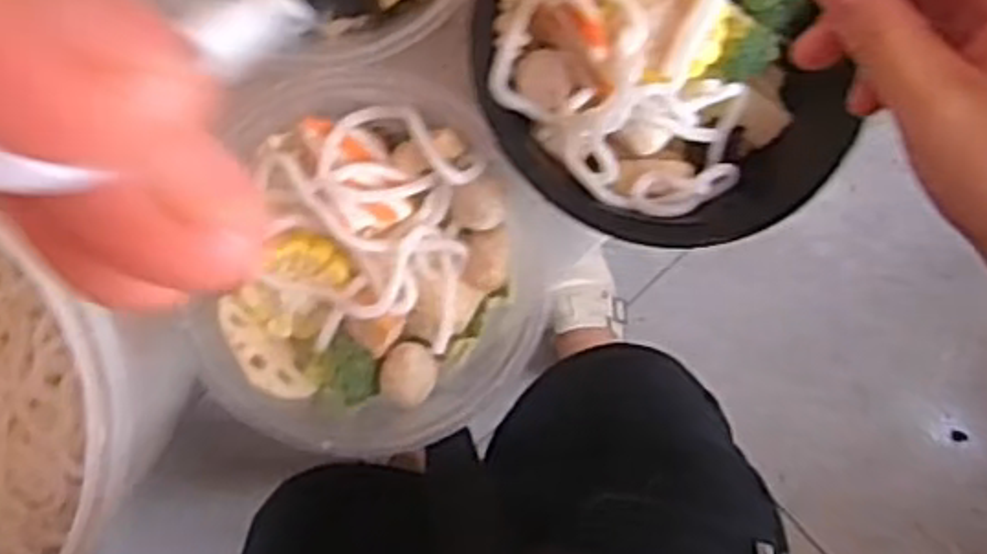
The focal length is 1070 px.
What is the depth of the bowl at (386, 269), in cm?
47.8
